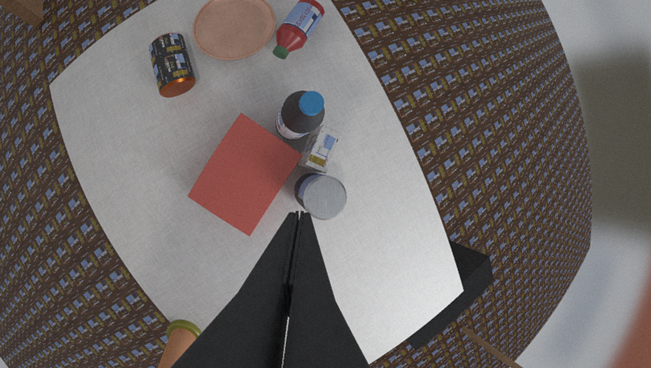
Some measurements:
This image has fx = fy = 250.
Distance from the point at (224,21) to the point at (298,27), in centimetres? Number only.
16.8
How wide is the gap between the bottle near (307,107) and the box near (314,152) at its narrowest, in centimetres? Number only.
1.0
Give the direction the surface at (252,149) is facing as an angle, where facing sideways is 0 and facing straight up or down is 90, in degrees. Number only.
90
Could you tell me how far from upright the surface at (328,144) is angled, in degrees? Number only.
90
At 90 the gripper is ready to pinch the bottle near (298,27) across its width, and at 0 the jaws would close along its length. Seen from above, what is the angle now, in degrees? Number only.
64
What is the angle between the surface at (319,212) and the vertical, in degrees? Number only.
89
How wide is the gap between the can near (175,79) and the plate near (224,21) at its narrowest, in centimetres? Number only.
2.1
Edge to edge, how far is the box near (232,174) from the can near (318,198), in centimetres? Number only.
2.6
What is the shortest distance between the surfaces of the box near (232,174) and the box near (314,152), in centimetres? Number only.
0.5
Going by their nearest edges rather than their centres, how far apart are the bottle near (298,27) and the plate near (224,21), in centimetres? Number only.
1.0
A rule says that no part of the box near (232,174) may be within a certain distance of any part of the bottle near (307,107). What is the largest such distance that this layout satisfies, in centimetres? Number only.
1.3
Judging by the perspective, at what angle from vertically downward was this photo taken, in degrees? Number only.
16
